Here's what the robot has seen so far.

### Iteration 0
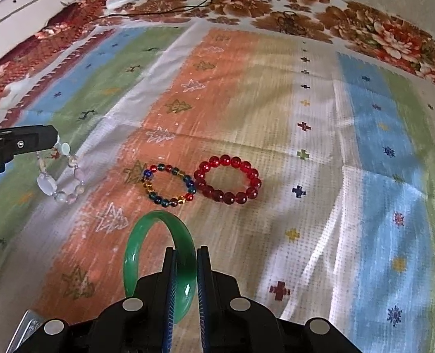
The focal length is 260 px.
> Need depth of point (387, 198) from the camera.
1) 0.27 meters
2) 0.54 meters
1
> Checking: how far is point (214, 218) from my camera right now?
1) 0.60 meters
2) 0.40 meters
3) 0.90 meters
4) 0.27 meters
4
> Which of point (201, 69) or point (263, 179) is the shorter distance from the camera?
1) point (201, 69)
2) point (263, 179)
2
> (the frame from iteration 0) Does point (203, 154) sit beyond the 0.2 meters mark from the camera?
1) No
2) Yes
2

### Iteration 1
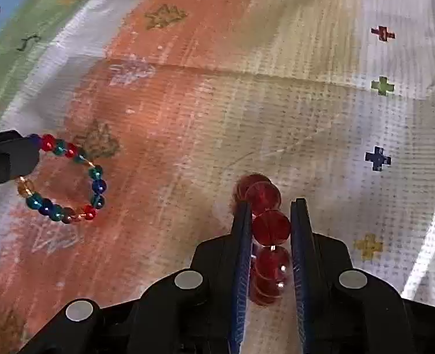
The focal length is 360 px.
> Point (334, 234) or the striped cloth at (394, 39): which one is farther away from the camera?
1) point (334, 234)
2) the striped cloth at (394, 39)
2
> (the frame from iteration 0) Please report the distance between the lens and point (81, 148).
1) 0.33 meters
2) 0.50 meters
1

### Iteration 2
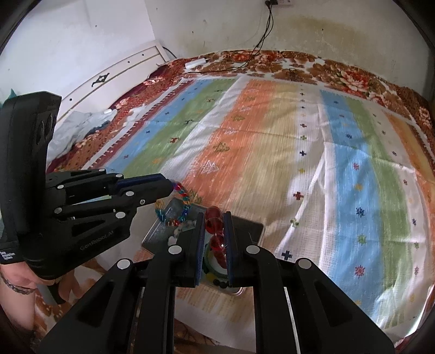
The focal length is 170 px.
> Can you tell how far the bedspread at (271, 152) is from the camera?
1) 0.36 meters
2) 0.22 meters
1
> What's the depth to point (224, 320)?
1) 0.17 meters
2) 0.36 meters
1
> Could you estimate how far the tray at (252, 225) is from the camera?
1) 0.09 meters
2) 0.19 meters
2
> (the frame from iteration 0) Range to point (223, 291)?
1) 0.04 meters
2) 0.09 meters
2
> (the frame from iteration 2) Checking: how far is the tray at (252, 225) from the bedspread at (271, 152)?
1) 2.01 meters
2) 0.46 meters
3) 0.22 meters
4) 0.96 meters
3

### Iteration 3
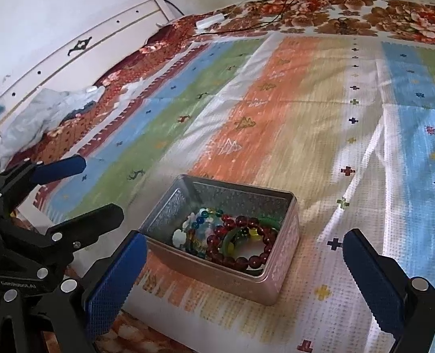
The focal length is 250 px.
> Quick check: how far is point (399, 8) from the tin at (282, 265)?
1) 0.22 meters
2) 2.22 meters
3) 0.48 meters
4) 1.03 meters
4
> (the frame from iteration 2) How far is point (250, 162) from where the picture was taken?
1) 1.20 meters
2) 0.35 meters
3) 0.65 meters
2
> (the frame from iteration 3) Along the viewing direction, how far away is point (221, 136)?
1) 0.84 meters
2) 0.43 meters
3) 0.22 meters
2
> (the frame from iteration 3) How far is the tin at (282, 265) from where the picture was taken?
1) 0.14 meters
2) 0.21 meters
2
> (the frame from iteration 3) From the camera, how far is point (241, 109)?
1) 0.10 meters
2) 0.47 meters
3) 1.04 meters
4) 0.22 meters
2
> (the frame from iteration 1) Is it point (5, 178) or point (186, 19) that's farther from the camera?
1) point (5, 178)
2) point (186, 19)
2
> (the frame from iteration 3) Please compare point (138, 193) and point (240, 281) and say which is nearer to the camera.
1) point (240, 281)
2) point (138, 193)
1
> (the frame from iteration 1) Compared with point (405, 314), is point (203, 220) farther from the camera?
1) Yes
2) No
1
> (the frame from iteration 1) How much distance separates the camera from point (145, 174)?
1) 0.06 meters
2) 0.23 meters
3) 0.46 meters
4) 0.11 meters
2
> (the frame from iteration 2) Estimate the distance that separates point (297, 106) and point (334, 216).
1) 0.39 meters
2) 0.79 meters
1
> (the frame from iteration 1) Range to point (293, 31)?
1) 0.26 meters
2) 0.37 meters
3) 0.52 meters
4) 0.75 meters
1
